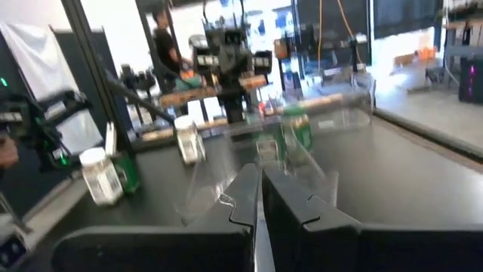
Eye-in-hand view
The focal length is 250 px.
Question: For a two-finger grasp, how wide is the green-lidded spice jar at 126,169? A rough figure will do.
Answer: 34 millimetres

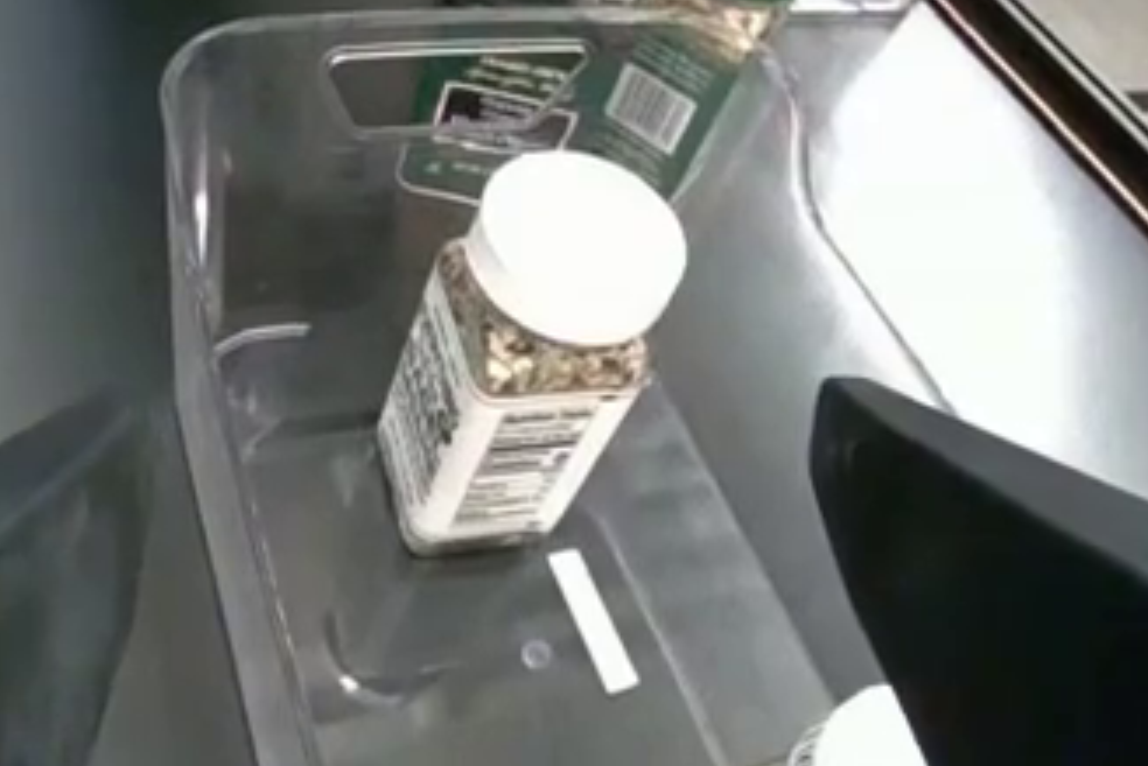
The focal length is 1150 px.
Question: For a two-finger grasp, how wide is the white lid at 575,250? A rough figure will do.
Answer: 44 millimetres

